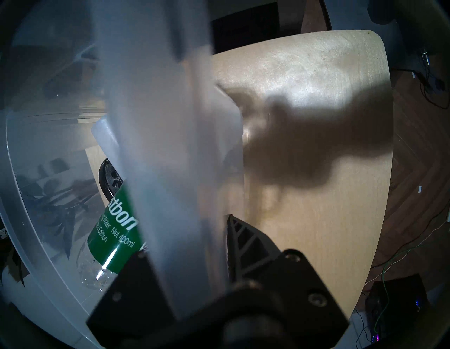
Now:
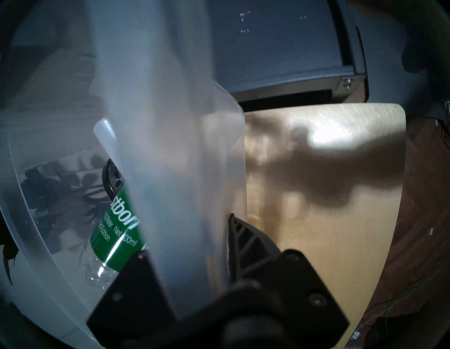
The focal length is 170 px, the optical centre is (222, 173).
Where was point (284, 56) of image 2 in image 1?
out of view
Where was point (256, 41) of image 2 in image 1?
out of view
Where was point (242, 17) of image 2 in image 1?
out of view
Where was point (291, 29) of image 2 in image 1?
out of view
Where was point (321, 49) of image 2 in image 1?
out of view
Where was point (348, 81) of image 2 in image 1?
out of view
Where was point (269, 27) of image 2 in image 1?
out of view
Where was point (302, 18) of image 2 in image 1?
out of view
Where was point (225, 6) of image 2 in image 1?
out of view
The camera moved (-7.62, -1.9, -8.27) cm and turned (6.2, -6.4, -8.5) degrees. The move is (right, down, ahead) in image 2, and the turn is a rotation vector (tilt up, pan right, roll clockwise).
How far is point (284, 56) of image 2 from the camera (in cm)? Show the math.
Match in image 1: out of view, so can't triangulate
Depth by eye ~ 24.2 cm
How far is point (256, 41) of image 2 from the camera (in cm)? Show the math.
Match in image 1: out of view, so can't triangulate
Depth by eye ~ 25.7 cm
